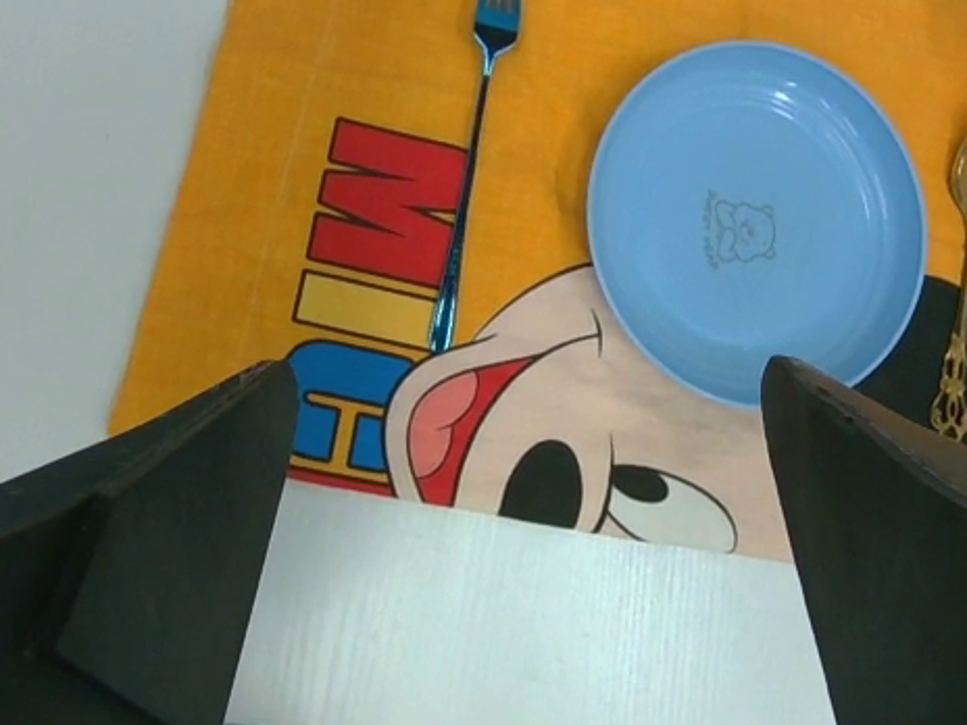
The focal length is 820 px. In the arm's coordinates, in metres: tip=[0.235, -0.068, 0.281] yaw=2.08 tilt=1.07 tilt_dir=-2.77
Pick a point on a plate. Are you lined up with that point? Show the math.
Plate: at (757, 217)
Going straight down, the gripper lands at: (399, 406)
Error right in the picture ≈ 0.196 m
Error up in the picture ≈ 0.106 m
Picture right, in the arm's axes = (cos(yaw), sin(yaw)) = (cos(2.08), sin(2.08)) = (-0.487, 0.873)
Picture up, in the arm's axes = (-sin(yaw), cos(yaw)) = (-0.873, -0.487)
Move = error right × picture right + error up × picture up = 0.196 × (-0.487, 0.873) + 0.106 × (-0.873, -0.487) = (-0.188, 0.119) m
Target = tip + move = (0.235, -0.068) + (-0.188, 0.119) = (0.047, 0.051) m
Length of the move = √((-0.188)² + 0.119²) = 0.222 m
Lined up (within 0.02 m)? 0.222 ≥ 0.02, so no
